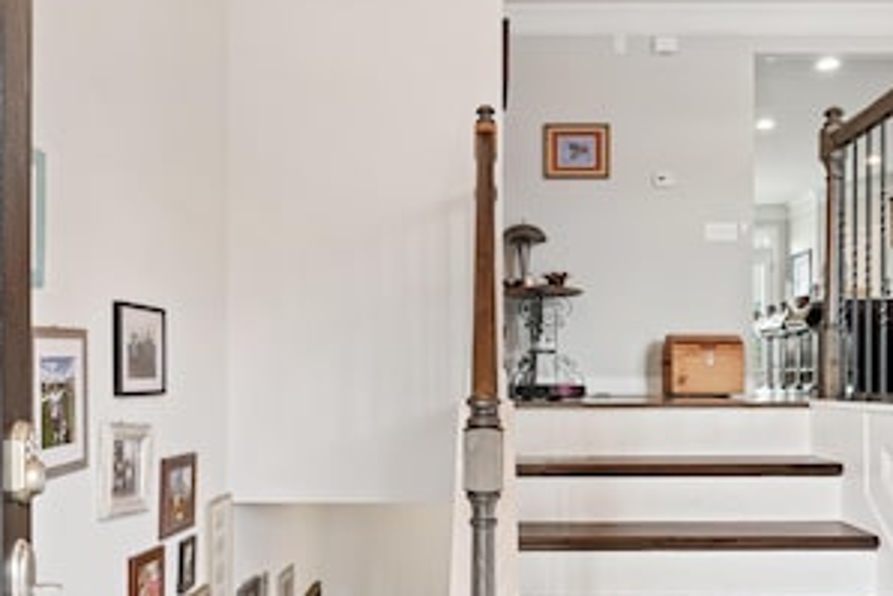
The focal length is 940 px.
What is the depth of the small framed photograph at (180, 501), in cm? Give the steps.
Edge pixels: (179, 454), (177, 535)
Actual size ≈ 24.9 cm
Size in the image = √((179 - 177)² + (535 - 454)²) = 81 px
Distance = focal length · actual size / size in the image = 940 · 24.9 / 81 = 289.0 cm
